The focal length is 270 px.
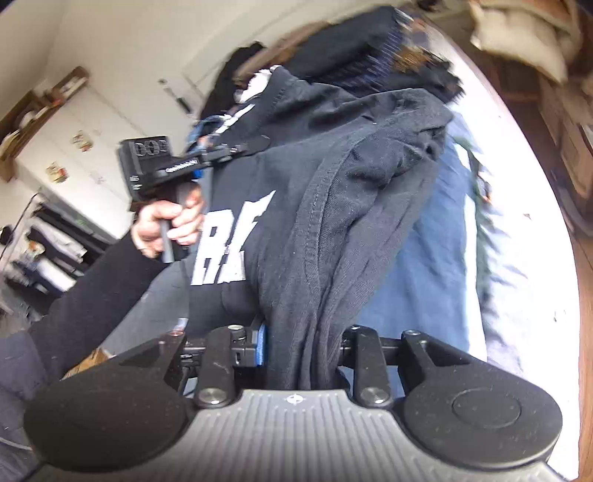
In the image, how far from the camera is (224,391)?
0.063 metres

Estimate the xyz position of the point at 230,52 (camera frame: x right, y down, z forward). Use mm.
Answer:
(-433, -1374, 1507)

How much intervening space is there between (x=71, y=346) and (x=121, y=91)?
290.4cm

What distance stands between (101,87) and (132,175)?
305.1 centimetres

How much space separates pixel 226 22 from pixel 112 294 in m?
1.956

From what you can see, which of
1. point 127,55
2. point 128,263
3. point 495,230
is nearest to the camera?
point 495,230

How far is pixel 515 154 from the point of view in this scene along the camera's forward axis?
1.260ft

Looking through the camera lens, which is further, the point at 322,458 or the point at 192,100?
the point at 192,100

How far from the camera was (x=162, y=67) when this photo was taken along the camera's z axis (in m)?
1.817

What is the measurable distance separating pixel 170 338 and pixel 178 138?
9.711 feet

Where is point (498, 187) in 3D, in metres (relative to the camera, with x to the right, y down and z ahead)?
(0.338, -0.110, 0.360)

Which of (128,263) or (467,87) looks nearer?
(128,263)

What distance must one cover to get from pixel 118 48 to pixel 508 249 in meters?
2.990

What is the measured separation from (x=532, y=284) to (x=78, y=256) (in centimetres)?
285.4

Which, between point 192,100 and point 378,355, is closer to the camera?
point 378,355

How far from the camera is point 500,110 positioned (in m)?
0.460

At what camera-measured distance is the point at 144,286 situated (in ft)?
1.249

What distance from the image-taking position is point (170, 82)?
1943mm

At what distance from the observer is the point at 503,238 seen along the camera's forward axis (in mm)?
300

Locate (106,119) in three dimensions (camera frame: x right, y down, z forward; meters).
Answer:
(-1.933, -1.388, 2.150)

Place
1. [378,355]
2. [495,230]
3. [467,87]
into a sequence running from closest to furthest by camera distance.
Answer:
[378,355] < [495,230] < [467,87]

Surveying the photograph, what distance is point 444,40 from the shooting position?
759mm

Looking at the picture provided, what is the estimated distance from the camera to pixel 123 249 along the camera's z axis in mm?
364
